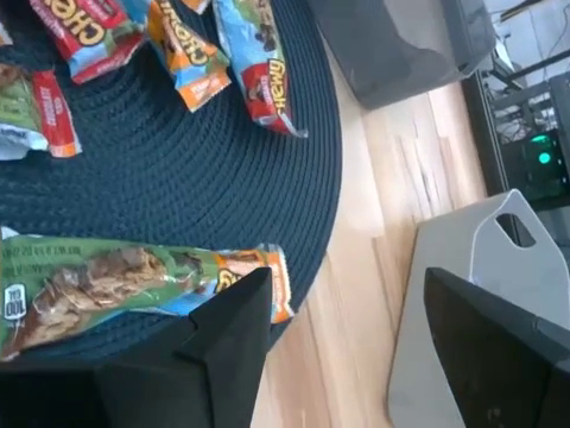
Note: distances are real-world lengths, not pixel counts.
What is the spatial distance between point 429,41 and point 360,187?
18.6 centimetres

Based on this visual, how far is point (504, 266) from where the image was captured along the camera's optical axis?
14.10 inches

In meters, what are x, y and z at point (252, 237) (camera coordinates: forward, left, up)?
(0.219, 0.018, -0.013)

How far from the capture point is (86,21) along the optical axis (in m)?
0.164

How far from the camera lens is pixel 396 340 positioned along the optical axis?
0.286m

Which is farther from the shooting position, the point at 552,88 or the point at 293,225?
the point at 552,88

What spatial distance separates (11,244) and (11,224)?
19mm

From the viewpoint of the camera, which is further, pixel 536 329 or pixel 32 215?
pixel 32 215

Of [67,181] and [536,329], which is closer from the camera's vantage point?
[536,329]

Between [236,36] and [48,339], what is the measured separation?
0.561ft

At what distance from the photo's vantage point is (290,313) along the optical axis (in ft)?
0.677

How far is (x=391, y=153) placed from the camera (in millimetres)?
334

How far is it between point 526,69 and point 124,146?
144.81 inches

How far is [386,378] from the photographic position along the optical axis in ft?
0.888

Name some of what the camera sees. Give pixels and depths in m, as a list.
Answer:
- green-and-orange bar (99, 291): 0.145 m

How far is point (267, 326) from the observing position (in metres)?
0.097

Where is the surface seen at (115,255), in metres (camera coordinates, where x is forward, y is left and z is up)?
(0.154, 0.065, -0.016)

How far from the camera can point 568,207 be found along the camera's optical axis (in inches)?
95.50
